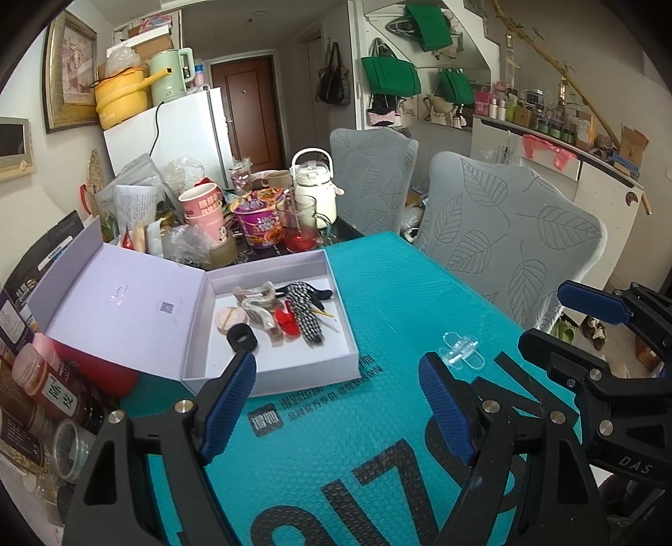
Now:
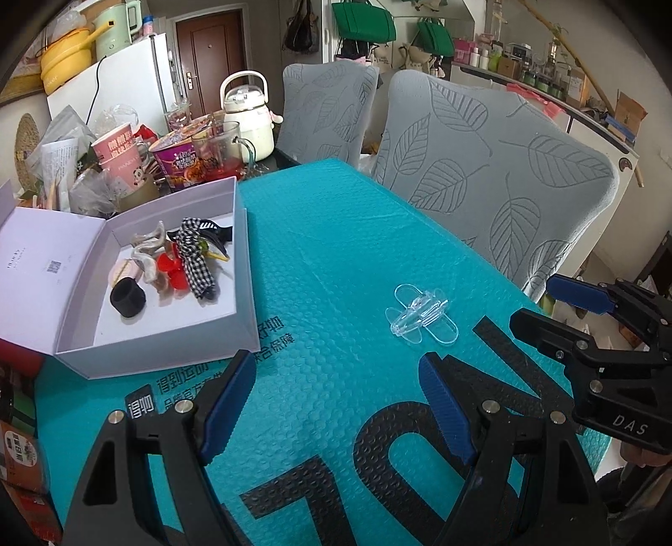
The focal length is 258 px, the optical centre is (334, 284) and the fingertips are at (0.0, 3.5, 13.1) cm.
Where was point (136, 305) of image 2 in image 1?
[253, 345]
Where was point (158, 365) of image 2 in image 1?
[279, 389]
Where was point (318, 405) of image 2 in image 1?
[402, 408]
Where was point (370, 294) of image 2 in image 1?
[428, 339]
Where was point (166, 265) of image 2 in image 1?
[281, 317]
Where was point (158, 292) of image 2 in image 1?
[270, 336]
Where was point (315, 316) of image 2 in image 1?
[394, 354]
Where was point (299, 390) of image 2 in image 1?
[390, 400]
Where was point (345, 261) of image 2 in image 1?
[409, 316]
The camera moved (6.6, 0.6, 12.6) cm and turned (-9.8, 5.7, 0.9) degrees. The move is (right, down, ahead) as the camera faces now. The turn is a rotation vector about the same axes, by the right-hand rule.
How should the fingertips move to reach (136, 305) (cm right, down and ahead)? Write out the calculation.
Same point in image 1: (253, 345)
Lens distortion: too large to triangulate
Depth by eye ≈ 22.2 cm
Right of the camera ≈ -21.8 cm
Down from the camera ≈ 2.3 cm
Offset = (right, down, depth) - fingertips = (-21.8, 2.3, 22.2) - (0.0, 3.5, 13.1) = (-21.8, -1.2, 9.1) cm
Between the fingers? no
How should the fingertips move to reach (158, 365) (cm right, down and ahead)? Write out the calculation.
Same point in image 1: (279, 389)
Lens distortion: too large to triangulate
Depth by eye ≈ 18.6 cm
Right of the camera ≈ -16.0 cm
Down from the camera ≈ 7.3 cm
Offset = (right, down, depth) - fingertips = (-16.0, 7.3, 18.6) - (0.0, 3.5, 13.1) = (-16.0, 3.8, 5.5) cm
Between the fingers? no
